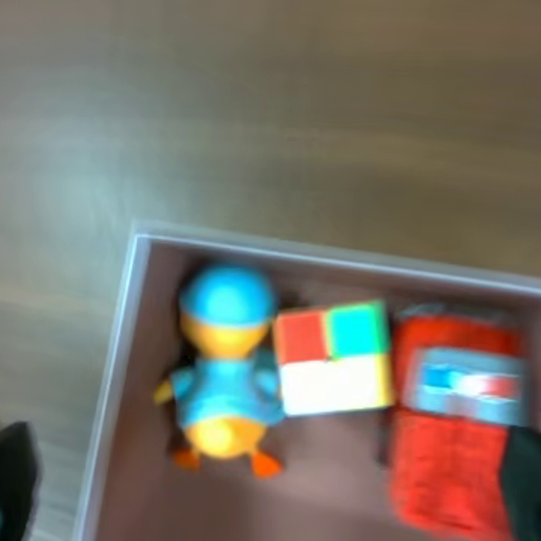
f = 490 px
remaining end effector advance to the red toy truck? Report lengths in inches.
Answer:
4
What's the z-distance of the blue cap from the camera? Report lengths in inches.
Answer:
10
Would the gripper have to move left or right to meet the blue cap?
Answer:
left
